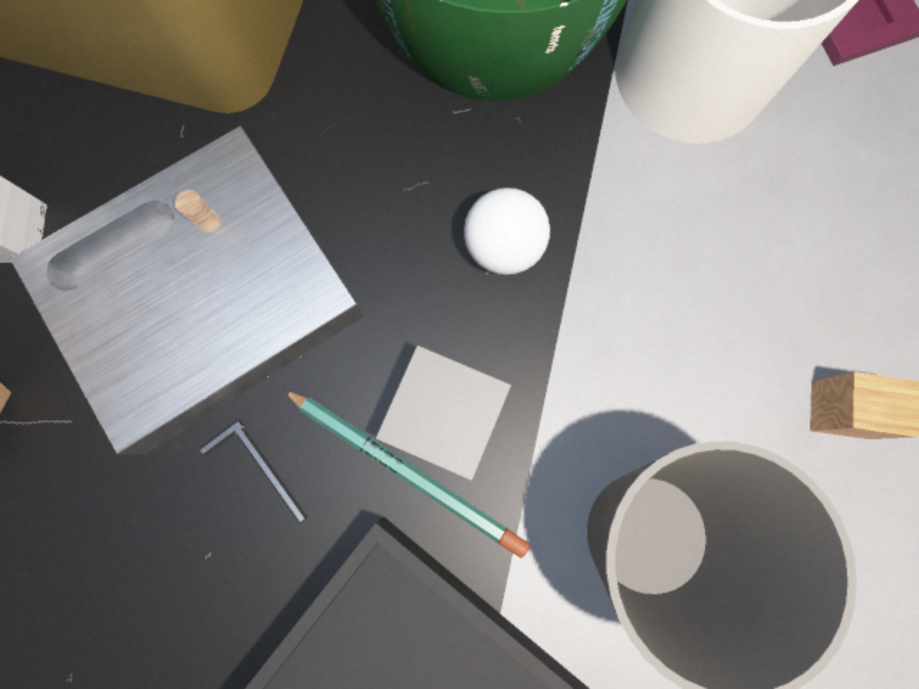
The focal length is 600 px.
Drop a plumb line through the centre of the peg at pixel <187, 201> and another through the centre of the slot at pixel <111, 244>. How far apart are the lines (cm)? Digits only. 4.8
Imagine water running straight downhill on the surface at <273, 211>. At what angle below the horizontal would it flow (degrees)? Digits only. 0
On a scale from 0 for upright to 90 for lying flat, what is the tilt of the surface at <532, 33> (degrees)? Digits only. 3
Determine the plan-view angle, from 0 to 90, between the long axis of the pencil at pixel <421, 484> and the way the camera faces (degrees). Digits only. 59
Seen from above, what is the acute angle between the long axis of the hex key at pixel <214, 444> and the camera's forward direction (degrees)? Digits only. 40
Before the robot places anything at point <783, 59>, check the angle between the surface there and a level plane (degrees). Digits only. 90
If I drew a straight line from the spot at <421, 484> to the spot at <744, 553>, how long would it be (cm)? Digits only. 14.8
